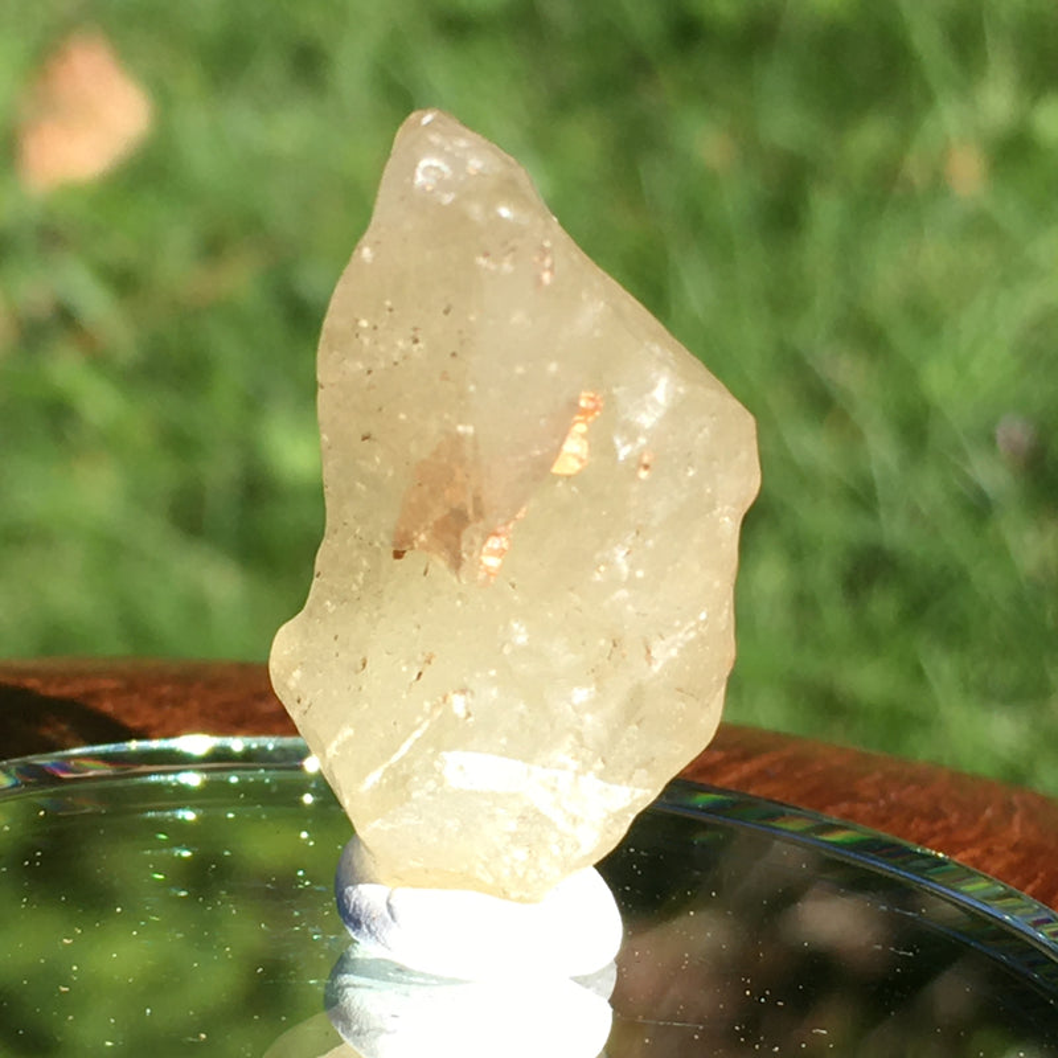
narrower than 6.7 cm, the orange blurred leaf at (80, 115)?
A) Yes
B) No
A
